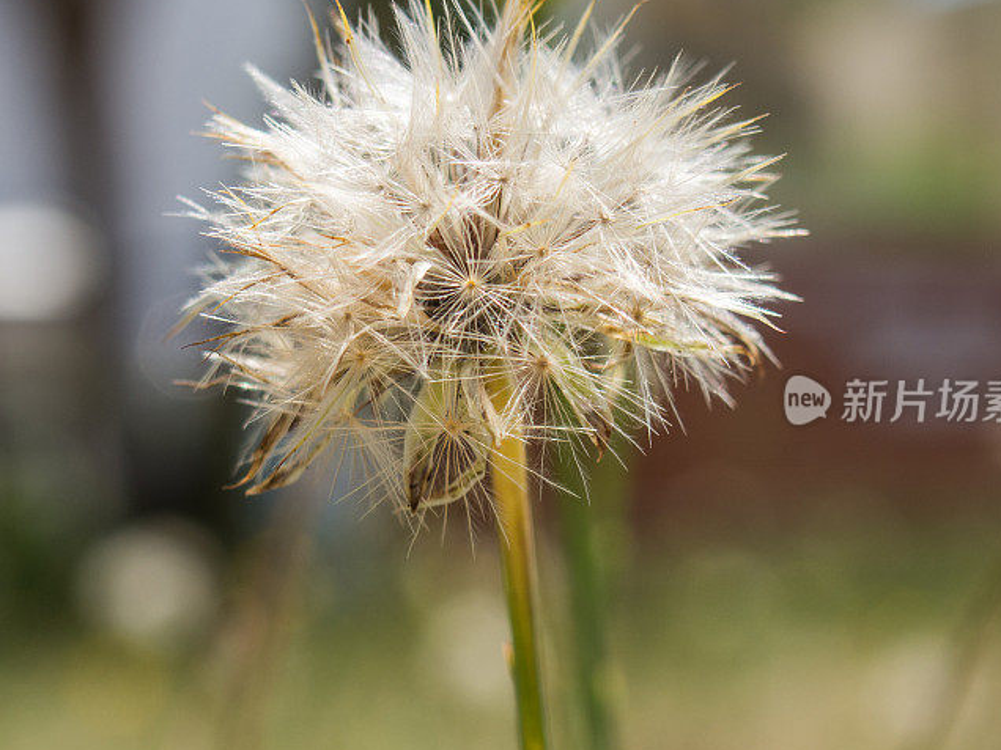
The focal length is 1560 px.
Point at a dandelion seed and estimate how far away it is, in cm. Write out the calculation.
Pixel: (479, 249)
Endpoints: (191, 310), (767, 178)
Span in the image = sqrt((767 - 191)^2 + (310 - 178)^2) = 591 px
Real span ≈ 4.1 cm
Distance = focal length * real span / span in the image = 1560 * 4.1 / 591 = 10.8 cm
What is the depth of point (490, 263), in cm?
10.8
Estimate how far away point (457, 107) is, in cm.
11.0
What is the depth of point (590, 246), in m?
0.108
